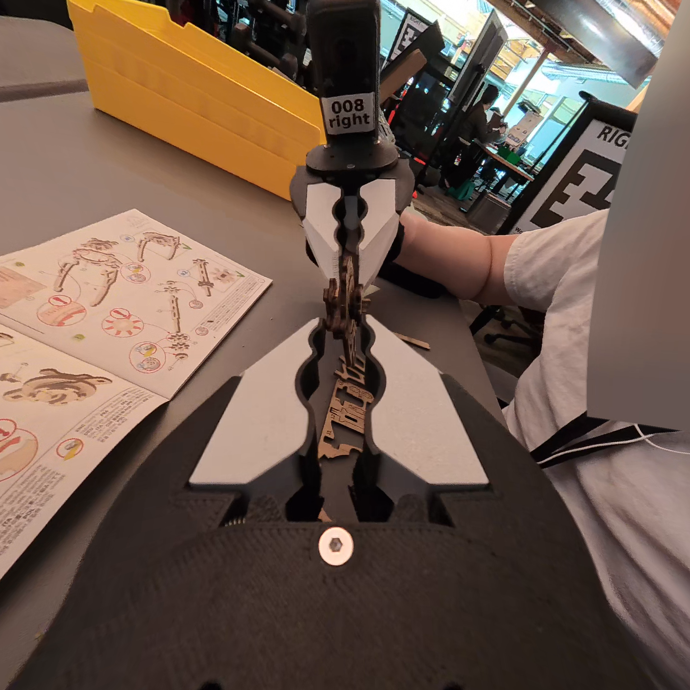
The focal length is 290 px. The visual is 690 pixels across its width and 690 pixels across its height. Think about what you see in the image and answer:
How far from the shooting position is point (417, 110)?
81.70 inches

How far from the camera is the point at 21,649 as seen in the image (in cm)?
10.1

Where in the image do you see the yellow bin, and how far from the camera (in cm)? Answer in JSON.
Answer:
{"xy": [194, 101], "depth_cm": 34.3}

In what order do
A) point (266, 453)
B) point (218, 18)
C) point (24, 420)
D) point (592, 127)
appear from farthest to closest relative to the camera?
point (218, 18), point (592, 127), point (24, 420), point (266, 453)

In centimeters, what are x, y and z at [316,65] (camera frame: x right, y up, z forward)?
(-1.9, 18.6, 19.3)

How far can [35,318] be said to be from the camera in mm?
172

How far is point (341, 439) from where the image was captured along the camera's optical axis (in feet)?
0.686

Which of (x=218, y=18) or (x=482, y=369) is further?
(x=218, y=18)

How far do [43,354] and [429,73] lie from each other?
8.727ft

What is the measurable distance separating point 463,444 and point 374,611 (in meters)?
0.041

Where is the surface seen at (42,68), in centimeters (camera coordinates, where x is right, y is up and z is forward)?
(-38.9, 35.4, 37.1)

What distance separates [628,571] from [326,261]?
12.18 inches

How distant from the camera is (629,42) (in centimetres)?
421.3

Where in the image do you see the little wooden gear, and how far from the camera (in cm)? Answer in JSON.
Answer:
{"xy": [345, 298], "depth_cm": 14.0}

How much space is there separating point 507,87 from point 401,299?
6616 millimetres

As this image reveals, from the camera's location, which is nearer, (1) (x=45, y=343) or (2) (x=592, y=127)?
(1) (x=45, y=343)

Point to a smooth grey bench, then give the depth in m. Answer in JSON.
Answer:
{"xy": [168, 187], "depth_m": 0.320}

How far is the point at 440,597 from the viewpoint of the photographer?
0.044 m

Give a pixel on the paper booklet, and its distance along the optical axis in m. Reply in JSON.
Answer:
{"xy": [112, 336], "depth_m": 0.184}

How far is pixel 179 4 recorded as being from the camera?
2.936 m

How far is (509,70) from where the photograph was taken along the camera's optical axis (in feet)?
15.540
